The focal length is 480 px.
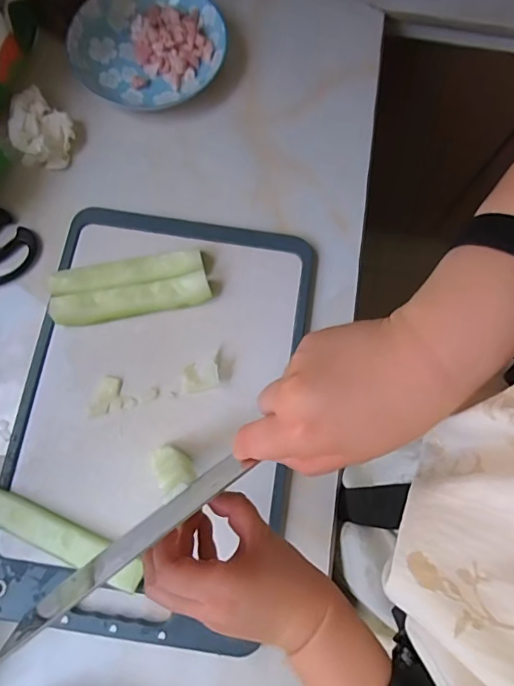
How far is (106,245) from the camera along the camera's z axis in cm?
55.0

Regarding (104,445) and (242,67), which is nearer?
(104,445)

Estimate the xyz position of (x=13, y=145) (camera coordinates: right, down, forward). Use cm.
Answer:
(-28.6, -23.2, 55.5)

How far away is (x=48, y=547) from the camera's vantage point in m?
0.468

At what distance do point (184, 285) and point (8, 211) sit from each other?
0.765 ft

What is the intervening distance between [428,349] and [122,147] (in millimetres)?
488

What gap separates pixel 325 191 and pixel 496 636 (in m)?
0.514

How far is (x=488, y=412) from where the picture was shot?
0.763ft

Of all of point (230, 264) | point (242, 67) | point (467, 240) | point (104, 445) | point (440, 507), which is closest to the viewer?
point (440, 507)

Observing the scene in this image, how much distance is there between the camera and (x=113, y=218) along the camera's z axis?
1.829 feet

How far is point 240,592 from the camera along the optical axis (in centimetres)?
29.8

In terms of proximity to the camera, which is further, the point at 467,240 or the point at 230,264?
the point at 230,264

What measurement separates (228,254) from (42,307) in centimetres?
22.1

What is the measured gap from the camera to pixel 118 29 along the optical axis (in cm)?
61.8

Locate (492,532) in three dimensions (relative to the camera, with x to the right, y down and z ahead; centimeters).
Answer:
(10.2, 8.2, 21.3)

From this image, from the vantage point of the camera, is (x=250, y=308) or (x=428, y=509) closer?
(x=428, y=509)

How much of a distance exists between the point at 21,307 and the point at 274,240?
30.1 cm

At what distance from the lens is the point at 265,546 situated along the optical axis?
323 millimetres

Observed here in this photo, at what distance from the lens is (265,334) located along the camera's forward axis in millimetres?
530

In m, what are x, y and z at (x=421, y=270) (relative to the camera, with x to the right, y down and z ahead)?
(0.475, -0.212, 1.391)

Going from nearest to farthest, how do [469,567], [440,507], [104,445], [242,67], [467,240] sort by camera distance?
[469,567]
[440,507]
[467,240]
[104,445]
[242,67]

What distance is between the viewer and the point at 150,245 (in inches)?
21.90

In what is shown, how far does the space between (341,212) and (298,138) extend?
125mm
